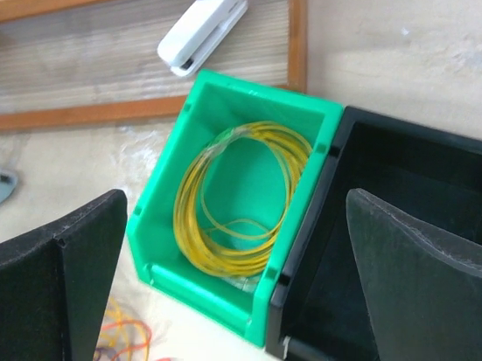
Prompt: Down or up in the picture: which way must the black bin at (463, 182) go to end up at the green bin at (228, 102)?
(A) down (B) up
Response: B

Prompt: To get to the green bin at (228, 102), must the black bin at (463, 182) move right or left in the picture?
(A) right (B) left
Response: B

